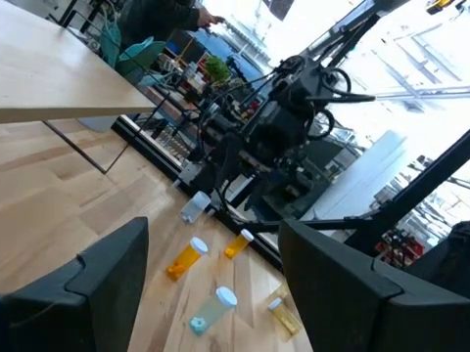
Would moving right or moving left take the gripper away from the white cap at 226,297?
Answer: left
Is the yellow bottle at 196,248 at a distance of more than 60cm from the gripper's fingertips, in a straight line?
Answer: no
